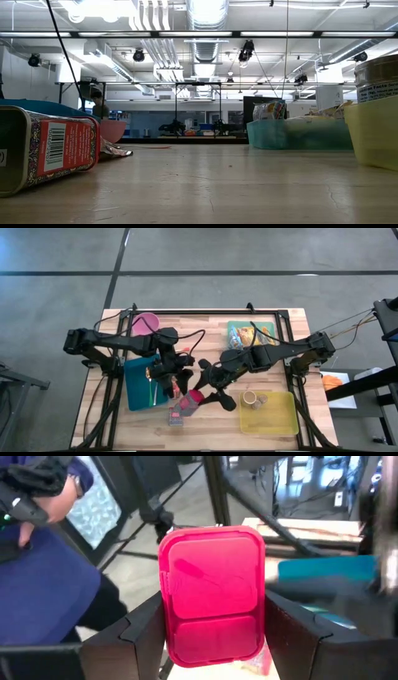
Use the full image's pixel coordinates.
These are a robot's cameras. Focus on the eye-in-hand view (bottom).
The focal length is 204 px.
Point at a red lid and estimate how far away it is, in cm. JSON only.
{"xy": [211, 596], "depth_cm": 8.9}
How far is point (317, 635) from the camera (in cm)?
6.6
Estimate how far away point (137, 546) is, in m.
2.364
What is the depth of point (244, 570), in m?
0.089
